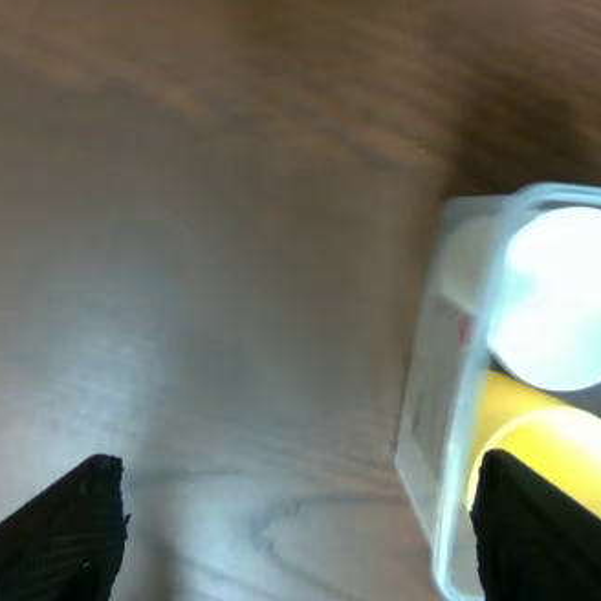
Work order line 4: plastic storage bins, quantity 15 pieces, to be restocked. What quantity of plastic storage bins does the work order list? 15 pieces
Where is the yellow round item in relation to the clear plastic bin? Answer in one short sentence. The yellow round item is inside the clear plastic bin.
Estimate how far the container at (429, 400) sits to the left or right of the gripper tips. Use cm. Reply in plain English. From here, 7.1 cm right.
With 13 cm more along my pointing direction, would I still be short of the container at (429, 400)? yes
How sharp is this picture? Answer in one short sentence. The picture is rather blurry, with soft detail in the wood grain.
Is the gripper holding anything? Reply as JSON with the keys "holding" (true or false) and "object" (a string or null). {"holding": false, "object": null}
